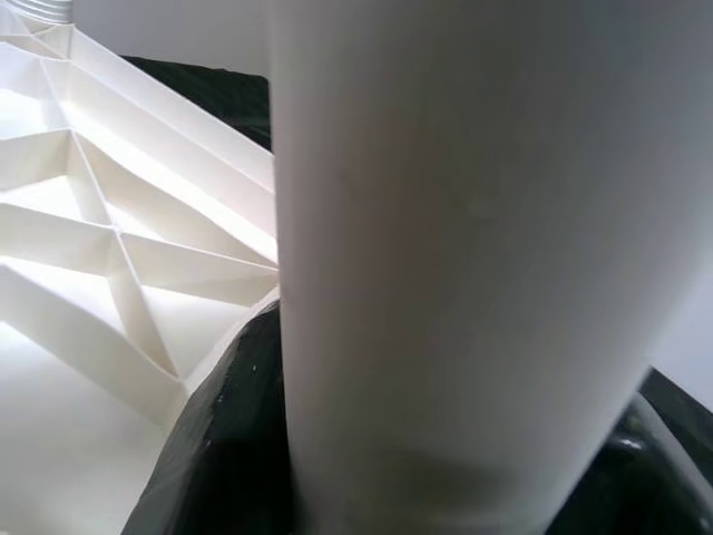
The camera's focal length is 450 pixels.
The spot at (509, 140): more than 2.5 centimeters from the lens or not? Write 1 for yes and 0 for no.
1
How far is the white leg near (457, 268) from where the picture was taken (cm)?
The camera is 5.1 centimeters from the white leg near (457, 268).
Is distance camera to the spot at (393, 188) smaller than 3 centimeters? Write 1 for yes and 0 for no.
0
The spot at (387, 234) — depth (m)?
Roughly 0.053 meters.
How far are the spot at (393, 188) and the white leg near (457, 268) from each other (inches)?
Looks like 0.5 inches.
